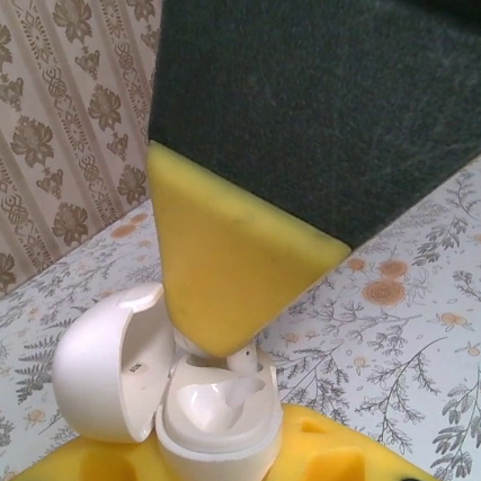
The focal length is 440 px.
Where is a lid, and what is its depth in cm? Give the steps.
Location: (115, 354)
Endpoints: (114, 295), (114, 442)
Size in the image = 442 − 295 = 147 px
Physical size ≈ 2.3 cm
Distance from the camera = focal length × physical size / size in the image = 440 × 2.3 / 147 = 6.9 cm
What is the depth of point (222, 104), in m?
0.06
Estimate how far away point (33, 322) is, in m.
0.53
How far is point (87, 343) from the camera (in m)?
0.07
